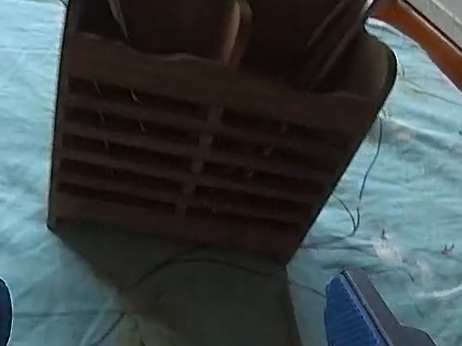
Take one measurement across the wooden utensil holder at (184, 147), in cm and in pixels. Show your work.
Physical span ≈ 15.3 cm
Edges: (56, 95), (348, 162)
Span in the image = √((348 − 56)² + (162 − 95)²) = 300 px
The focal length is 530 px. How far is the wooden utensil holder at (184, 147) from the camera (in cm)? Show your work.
Distance from the camera = focal length × physical span / span in the image = 530 × 15.3 / 300 = 27.0 cm
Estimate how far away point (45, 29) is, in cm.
46.2
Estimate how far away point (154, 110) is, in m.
0.25
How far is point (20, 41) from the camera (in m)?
0.44
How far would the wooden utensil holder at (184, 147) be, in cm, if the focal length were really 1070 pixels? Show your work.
Distance from the camera = focal length × physical span / span in the image = 1070 × 15.3 / 300 = 54.6 cm
